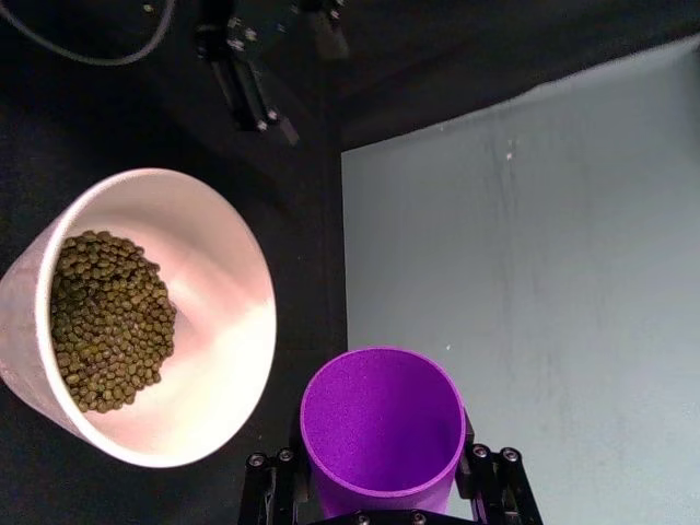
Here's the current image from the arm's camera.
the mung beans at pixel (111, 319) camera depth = 23.2 centimeters
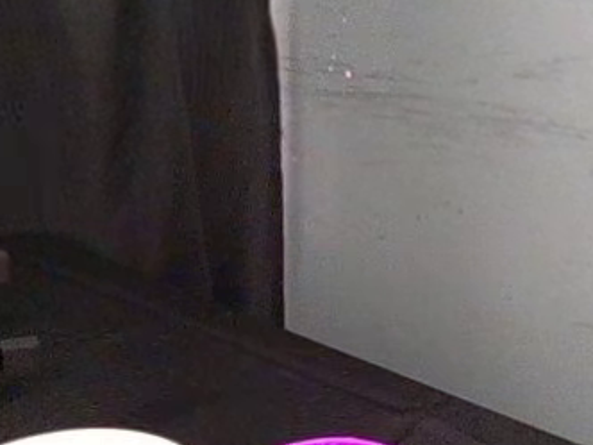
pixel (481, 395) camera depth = 83.5 centimeters
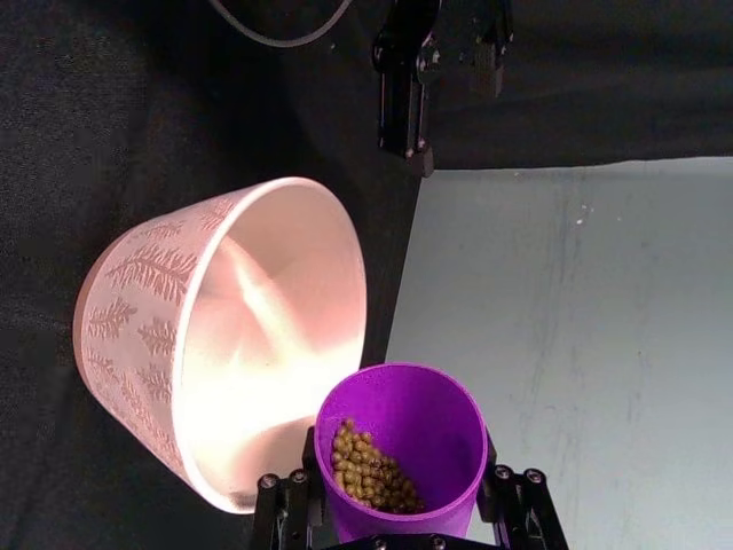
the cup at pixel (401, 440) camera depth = 16.7 centimeters
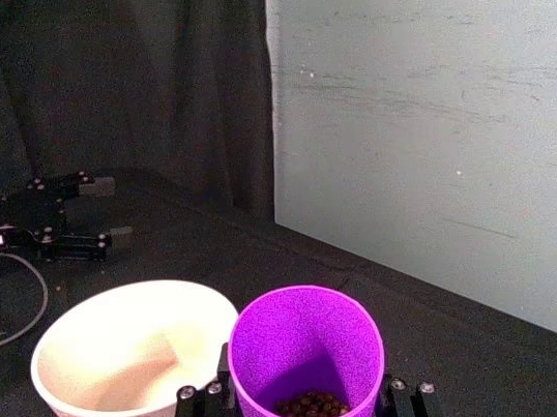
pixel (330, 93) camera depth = 82.2 centimeters
